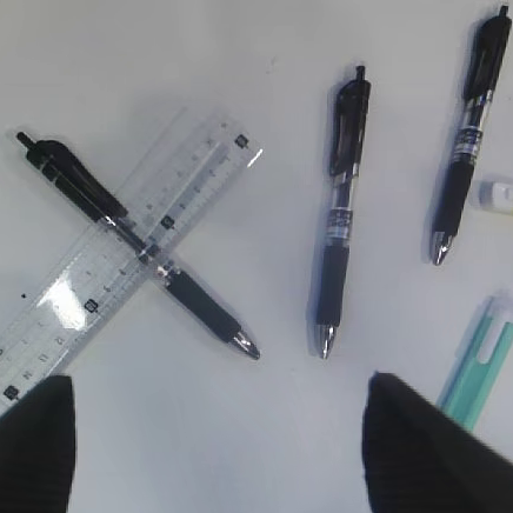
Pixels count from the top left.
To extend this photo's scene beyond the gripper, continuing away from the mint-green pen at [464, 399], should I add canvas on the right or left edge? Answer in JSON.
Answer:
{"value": "left"}
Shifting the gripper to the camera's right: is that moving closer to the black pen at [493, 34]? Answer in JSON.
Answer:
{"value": "yes"}
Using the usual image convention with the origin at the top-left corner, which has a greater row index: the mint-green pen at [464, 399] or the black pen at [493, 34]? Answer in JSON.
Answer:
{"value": "the mint-green pen"}
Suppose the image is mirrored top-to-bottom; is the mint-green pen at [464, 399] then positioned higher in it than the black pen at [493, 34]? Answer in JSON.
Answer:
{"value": "yes"}
